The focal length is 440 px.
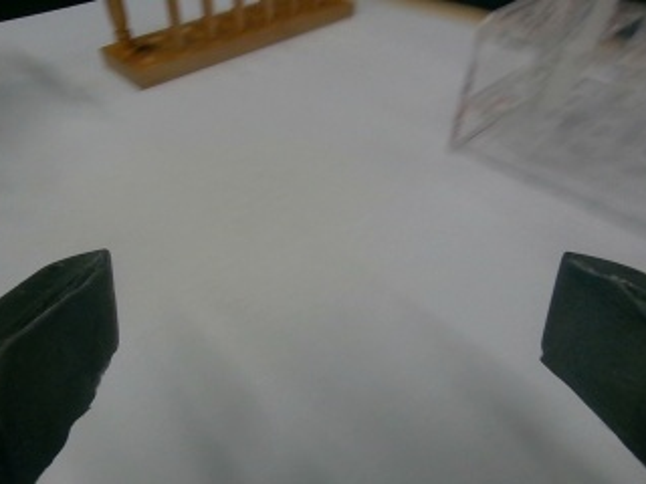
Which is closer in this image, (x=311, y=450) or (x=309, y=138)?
(x=311, y=450)

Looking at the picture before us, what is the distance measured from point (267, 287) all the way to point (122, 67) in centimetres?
24.8

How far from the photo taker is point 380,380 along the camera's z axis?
161 mm

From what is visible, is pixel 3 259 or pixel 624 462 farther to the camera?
pixel 3 259

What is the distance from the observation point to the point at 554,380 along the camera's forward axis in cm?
16.4

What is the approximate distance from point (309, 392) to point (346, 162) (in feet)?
0.481

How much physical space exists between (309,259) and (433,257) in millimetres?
57

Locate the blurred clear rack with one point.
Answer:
(594, 99)

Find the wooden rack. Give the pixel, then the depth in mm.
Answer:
(225, 31), 370 mm

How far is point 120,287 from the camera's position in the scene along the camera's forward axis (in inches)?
7.32

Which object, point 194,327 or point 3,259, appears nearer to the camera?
point 194,327

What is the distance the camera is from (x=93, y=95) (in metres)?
0.318

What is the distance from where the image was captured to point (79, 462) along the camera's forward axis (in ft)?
0.436

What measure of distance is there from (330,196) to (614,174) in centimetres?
14.5

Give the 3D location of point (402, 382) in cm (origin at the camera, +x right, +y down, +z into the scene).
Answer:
(2.8, 5.0, 16.0)

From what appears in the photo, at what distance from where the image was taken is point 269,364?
0.535 feet

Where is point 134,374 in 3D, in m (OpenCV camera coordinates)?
(-0.070, 0.049, 0.157)

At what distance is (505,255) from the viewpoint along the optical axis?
209mm

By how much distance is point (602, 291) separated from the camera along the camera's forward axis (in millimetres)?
78
